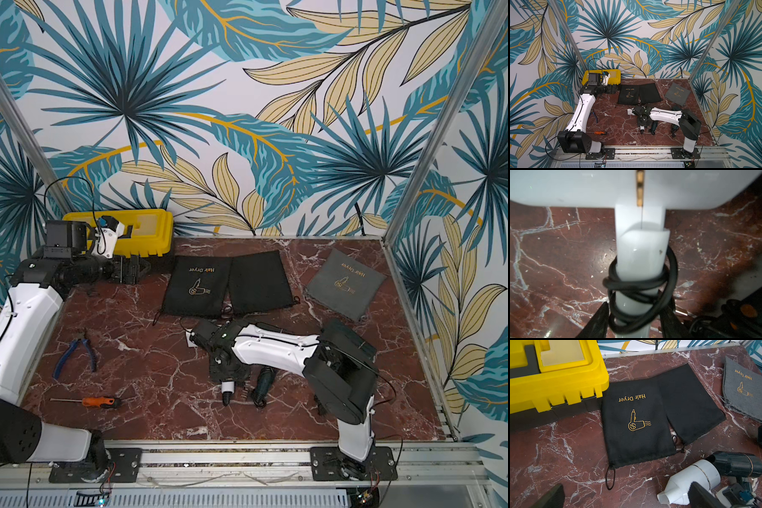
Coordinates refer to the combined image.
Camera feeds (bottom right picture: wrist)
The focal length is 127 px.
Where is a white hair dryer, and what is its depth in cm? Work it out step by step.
Location: (699, 477)
Endpoints: (659, 502), (717, 470)
Apparent size = sqrt((717 - 659)**2 + (502 - 470)**2) = 66 px
True size ~ 16.4 cm
Distance from the camera = focal length * true size / apparent size = 127 * 16.4 / 66 = 31.6 cm
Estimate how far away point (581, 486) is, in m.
0.32
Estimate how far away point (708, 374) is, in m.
0.54
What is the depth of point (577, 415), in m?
0.37
